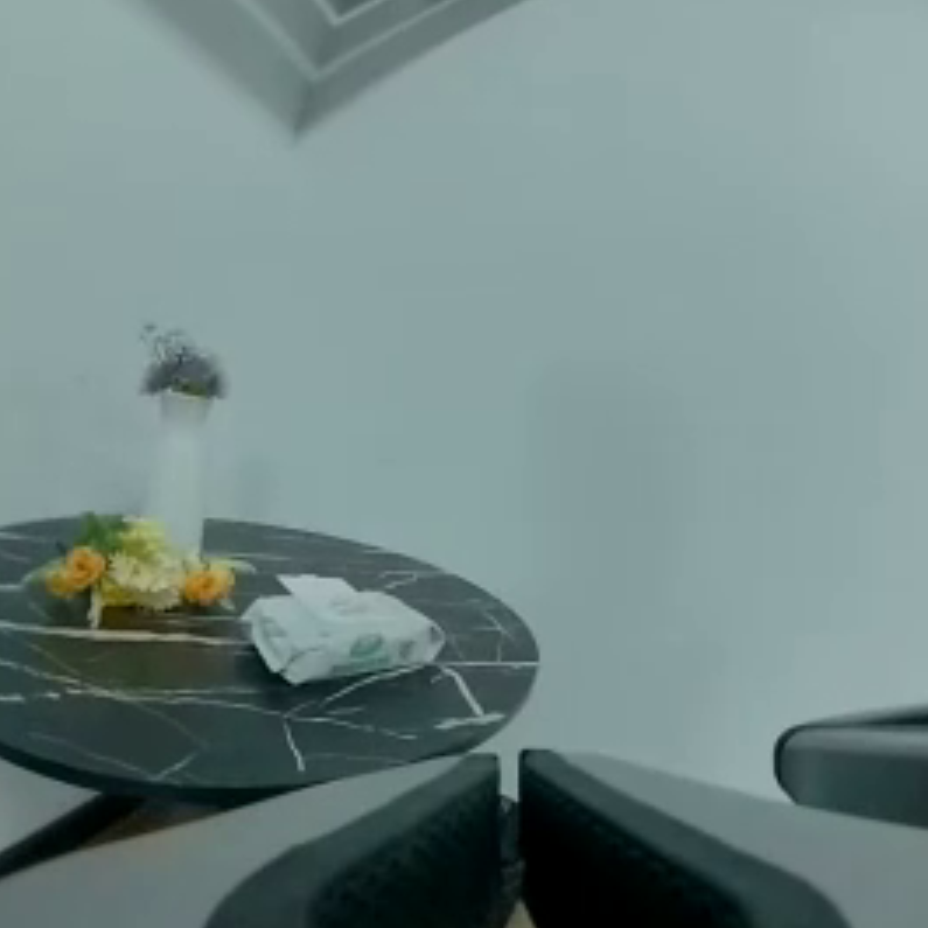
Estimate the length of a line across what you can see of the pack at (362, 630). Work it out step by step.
Physical size ≈ 19.7 cm
Edges: (246, 630), (439, 630)
Size in pixels = 439 - 246 = 193 px
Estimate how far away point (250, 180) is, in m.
0.950
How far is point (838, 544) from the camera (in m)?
0.850
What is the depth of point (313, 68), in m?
0.998
